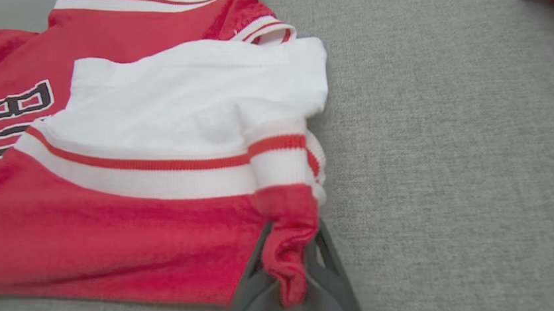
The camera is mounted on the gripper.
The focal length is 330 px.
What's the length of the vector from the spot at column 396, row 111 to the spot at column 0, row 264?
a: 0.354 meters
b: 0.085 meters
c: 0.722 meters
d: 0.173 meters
d
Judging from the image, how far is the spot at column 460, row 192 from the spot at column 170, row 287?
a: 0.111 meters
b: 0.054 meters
a
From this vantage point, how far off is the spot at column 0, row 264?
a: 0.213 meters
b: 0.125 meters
b
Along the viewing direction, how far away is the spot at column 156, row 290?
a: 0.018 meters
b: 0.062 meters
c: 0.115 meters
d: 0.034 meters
c
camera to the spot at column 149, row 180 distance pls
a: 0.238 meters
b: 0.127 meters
b
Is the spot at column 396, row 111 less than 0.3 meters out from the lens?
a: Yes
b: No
a
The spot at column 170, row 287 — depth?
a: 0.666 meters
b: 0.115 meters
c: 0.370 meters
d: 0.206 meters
b
